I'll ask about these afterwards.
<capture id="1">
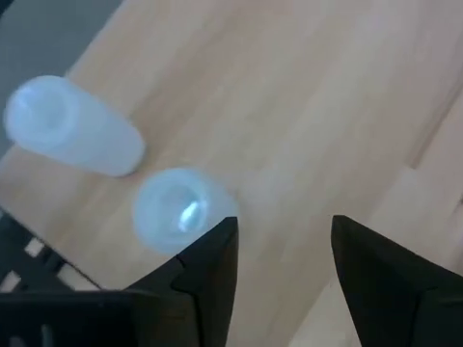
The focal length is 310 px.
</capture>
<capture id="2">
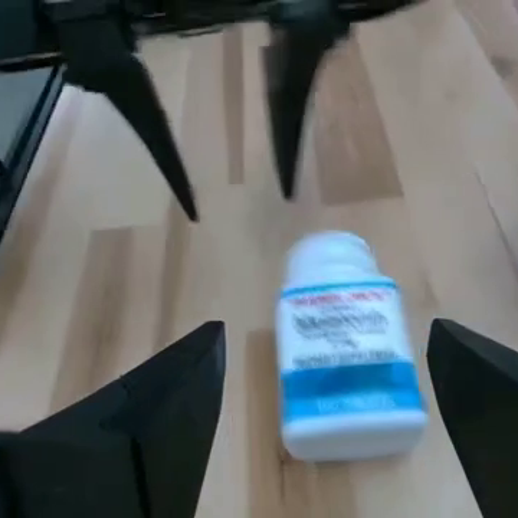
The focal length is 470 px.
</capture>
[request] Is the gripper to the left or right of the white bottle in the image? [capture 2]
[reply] left
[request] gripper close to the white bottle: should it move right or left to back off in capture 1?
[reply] right
